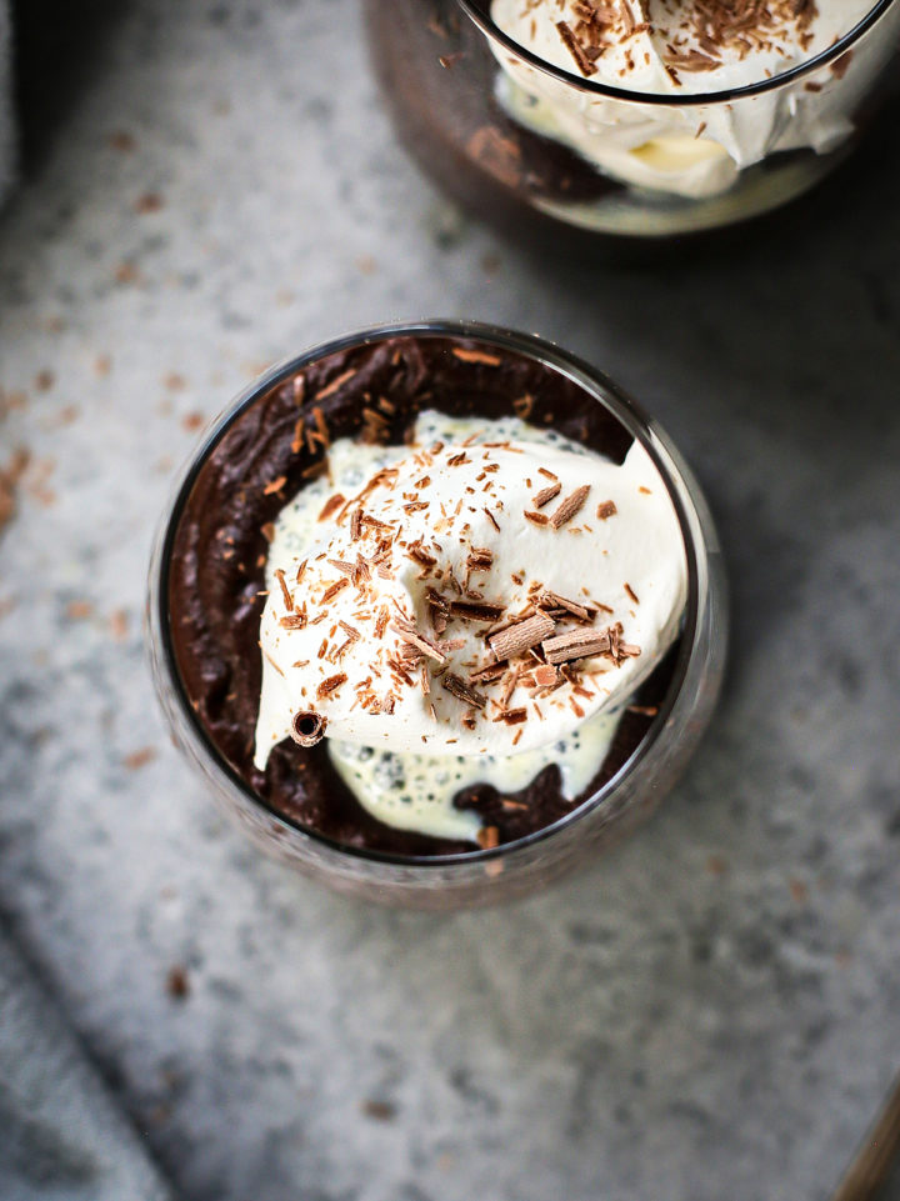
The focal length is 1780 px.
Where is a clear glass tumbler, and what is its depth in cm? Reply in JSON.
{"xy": [548, 841], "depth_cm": 25.5}
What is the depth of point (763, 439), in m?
0.322
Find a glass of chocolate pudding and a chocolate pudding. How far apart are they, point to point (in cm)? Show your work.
Glass of chocolate pudding: pixel (439, 611), depth ≈ 24.2 cm
Chocolate pudding: pixel (301, 465), depth ≈ 26.2 cm
Difference across the image ≈ 2.9 cm
Depth difference = 26.2 − 24.2 = 2.0 cm
Straight-line distance = √(difference across the image² + depth difference²) = √(2.9² + 2.0²) = 3.5 cm
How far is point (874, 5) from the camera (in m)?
0.257
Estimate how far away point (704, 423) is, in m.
0.322
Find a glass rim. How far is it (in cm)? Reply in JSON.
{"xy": [490, 340], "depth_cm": 26.4}
